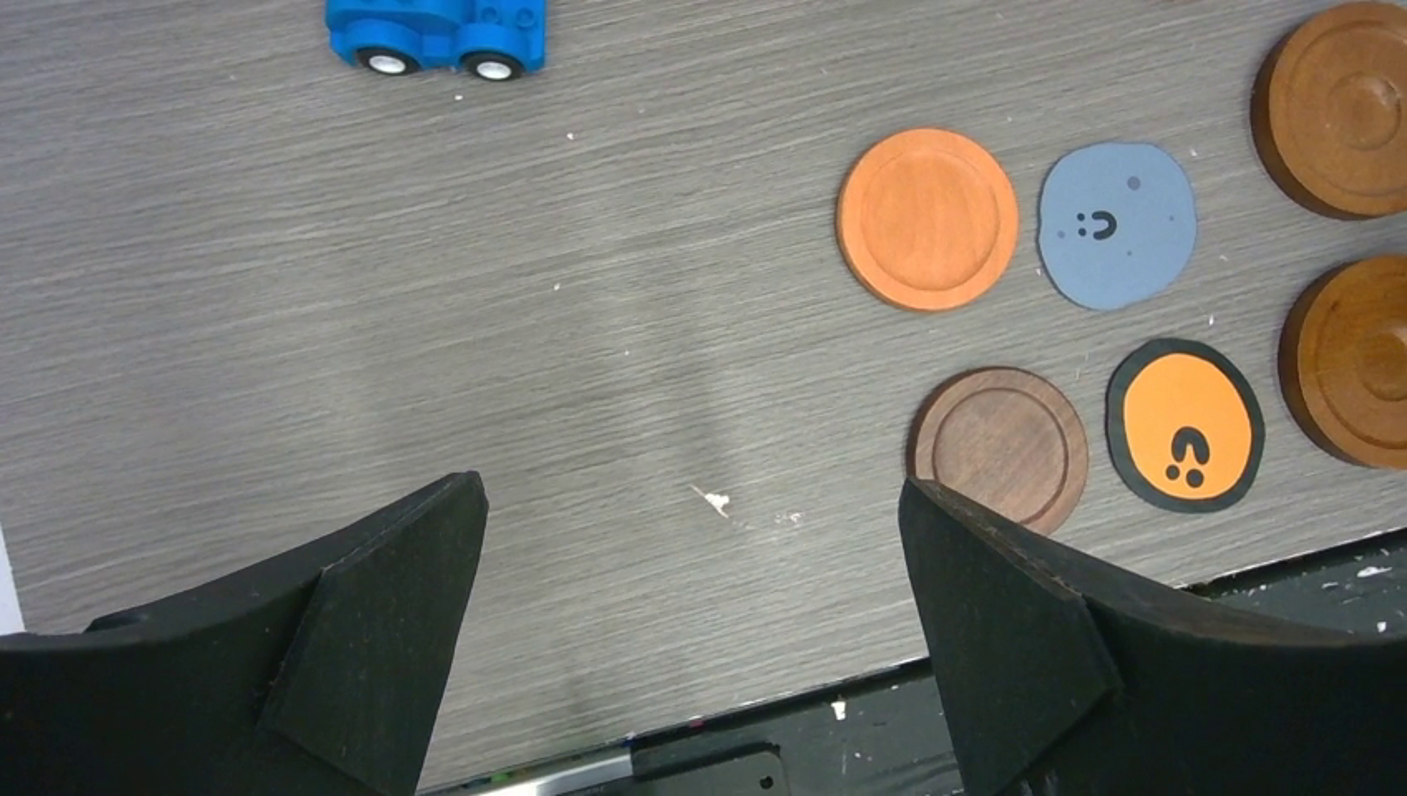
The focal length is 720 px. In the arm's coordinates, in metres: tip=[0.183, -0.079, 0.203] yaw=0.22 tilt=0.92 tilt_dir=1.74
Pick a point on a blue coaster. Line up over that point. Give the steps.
Blue coaster: pixel (1115, 239)
Where the gripper would land: (669, 456)
Error right in the picture ~ 0.224 m
Error up in the picture ~ 0.109 m
Picture right, in the arm's axes = (cos(yaw), sin(yaw)) = (cos(0.22), sin(0.22)) = (0.976, 0.218)
Picture up, in the arm's axes = (-sin(yaw), cos(yaw)) = (-0.218, 0.976)
Move = error right * picture right + error up * picture up = 0.224 * (0.976, 0.218) + 0.109 * (-0.218, 0.976) = (0.195, 0.155) m
Goal = tip + move = (0.183, -0.079) + (0.195, 0.155) = (0.378, 0.076) m
Length of the move = sqrt(0.195**2 + 0.155**2) = 0.249 m
Lined up before moving (within 0.02 m)? 0.249 >= 0.02, so no
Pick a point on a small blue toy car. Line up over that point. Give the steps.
Small blue toy car: pixel (397, 37)
Where the gripper would land: (669, 456)
Error right in the picture ~ -0.121 m
Error up in the picture ~ 0.185 m
Picture right, in the arm's axes = (cos(yaw), sin(yaw)) = (cos(0.22), sin(0.22)) = (0.976, 0.218)
Picture up, in the arm's axes = (-sin(yaw), cos(yaw)) = (-0.218, 0.976)
Move = error right * picture right + error up * picture up = -0.121 * (0.976, 0.218) + 0.185 * (-0.218, 0.976) = (-0.158, 0.154) m
Goal = tip + move = (0.183, -0.079) + (-0.158, 0.154) = (0.025, 0.075) m
Length of the move = sqrt((-0.158)**2 + 0.154**2) = 0.221 m
Lined up before moving (within 0.02 m)? 0.221 >= 0.02, so no
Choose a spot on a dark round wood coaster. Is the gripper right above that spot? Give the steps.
Dark round wood coaster: pixel (999, 443)
Where the gripper would land: (669, 456)
Error right in the picture ~ 0.161 m
Error up in the picture ~ 0.006 m
Picture right, in the arm's axes = (cos(yaw), sin(yaw)) = (cos(0.22), sin(0.22)) = (0.976, 0.218)
Picture up, in the arm's axes = (-sin(yaw), cos(yaw)) = (-0.218, 0.976)
Move = error right * picture right + error up * picture up = 0.161 * (0.976, 0.218) + 0.006 * (-0.218, 0.976) = (0.156, 0.041) m
Goal = tip + move = (0.183, -0.079) + (0.156, 0.041) = (0.339, -0.038) m
Length of the move = sqrt(0.156**2 + 0.041**2) = 0.161 m
Lined up (within 0.02 m)? 0.161 >= 0.02, so no
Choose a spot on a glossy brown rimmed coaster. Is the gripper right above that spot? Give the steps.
Glossy brown rimmed coaster: pixel (1331, 83)
Where the gripper would land: (669, 456)
Error right in the picture ~ 0.336 m
Error up in the picture ~ 0.188 m
Picture right, in the arm's axes = (cos(yaw), sin(yaw)) = (cos(0.22), sin(0.22)) = (0.976, 0.218)
Picture up, in the arm's axes = (-sin(yaw), cos(yaw)) = (-0.218, 0.976)
Move = error right * picture right + error up * picture up = 0.336 * (0.976, 0.218) + 0.188 * (-0.218, 0.976) = (0.287, 0.257) m
Goal = tip + move = (0.183, -0.079) + (0.287, 0.257) = (0.470, 0.178) m
Length of the move = sqrt(0.287**2 + 0.257**2) = 0.385 m
Lined up (within 0.02 m)? 0.385 >= 0.02, so no
